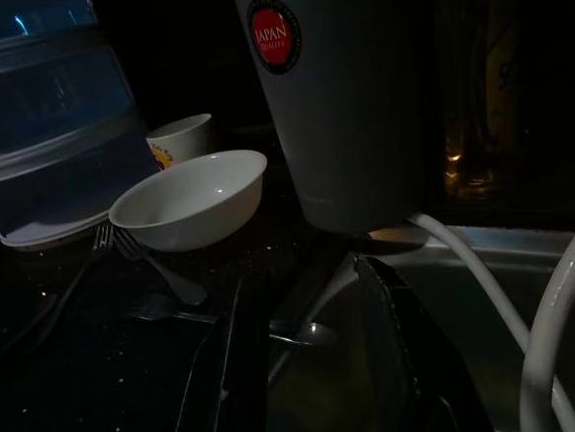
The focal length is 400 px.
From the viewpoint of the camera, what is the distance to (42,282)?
390mm

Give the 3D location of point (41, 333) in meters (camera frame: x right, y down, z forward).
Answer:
(-0.190, 0.090, 0.307)

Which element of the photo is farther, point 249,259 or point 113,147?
point 113,147

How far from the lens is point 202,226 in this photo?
335 millimetres

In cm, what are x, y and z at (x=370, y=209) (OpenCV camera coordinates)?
(6.4, -0.5, 31.0)

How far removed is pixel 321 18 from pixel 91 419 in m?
0.266

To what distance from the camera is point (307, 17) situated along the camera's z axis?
0.247 m

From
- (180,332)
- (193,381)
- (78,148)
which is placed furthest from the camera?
(78,148)

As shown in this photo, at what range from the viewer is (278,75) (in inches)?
10.90

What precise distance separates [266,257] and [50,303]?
0.637 feet

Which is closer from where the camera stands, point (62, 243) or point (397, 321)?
point (397, 321)

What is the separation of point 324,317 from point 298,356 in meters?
0.036

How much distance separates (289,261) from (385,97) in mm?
138

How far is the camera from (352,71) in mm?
259

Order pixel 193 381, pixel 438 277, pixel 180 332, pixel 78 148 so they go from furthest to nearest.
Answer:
pixel 78 148 > pixel 438 277 > pixel 180 332 > pixel 193 381

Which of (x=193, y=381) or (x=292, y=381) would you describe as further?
(x=292, y=381)

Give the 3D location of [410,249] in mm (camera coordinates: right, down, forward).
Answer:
(99, 27, 324)

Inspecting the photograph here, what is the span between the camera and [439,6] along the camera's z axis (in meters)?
0.262

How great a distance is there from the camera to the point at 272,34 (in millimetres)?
260

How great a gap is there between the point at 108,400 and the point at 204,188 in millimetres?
246

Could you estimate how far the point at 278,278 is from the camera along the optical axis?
0.294 meters

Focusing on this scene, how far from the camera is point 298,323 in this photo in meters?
0.282

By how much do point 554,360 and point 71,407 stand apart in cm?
24.0
